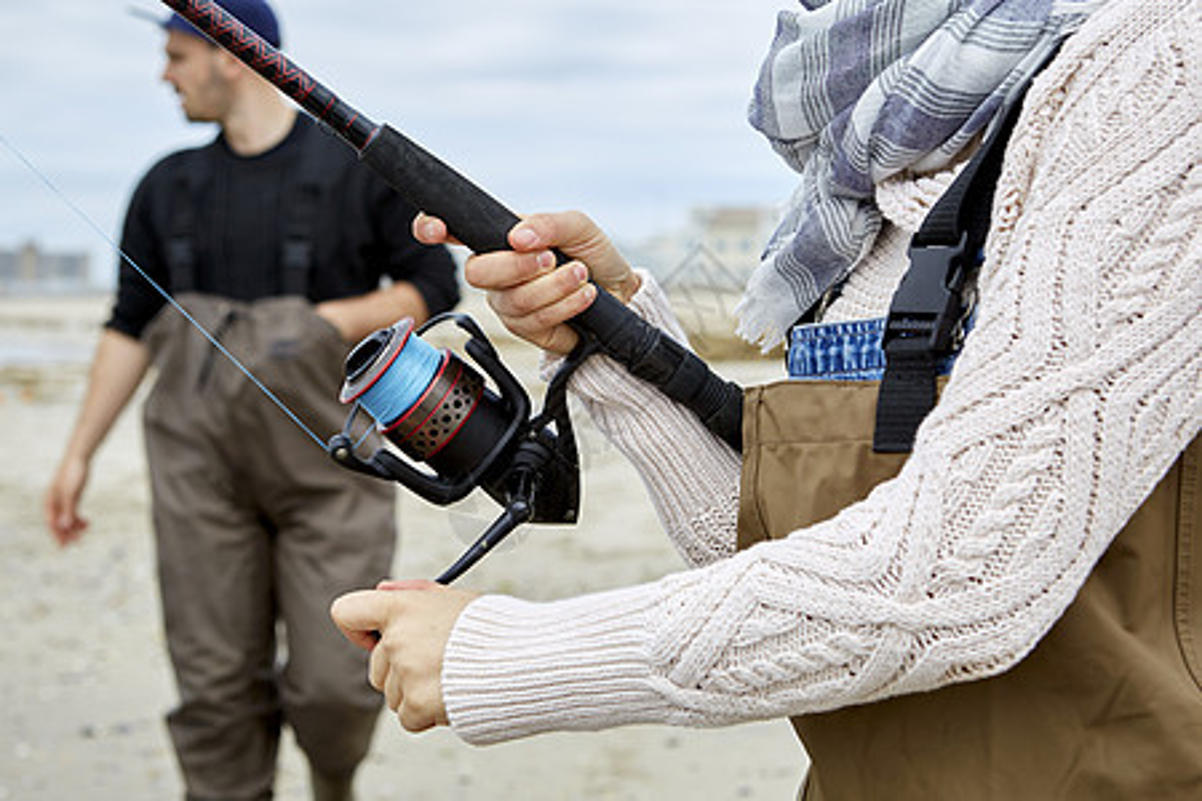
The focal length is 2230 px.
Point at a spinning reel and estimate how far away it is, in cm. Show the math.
Location: (460, 428)
Edge pixels: (348, 356), (578, 505)
Apparent size = √((578 − 348)² + (505 − 356)²) = 274 px
Physical size ≈ 15.4 cm
Distance from the camera = focal length × physical size ÷ apparent size = 2230 × 15.4 ÷ 274 = 125.3 cm
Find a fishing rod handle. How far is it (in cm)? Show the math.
Location: (596, 319)
Edge pixels: (372, 137), (741, 425)
Apparent size = √((741 − 372)² + (425 − 137)²) = 468 px
Physical size ≈ 25.9 cm
Distance from the camera = focal length × physical size ÷ apparent size = 2230 × 25.9 ÷ 468 = 123.4 cm
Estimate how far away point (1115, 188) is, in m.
0.991
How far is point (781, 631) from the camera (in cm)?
103.0
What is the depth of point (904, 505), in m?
1.013
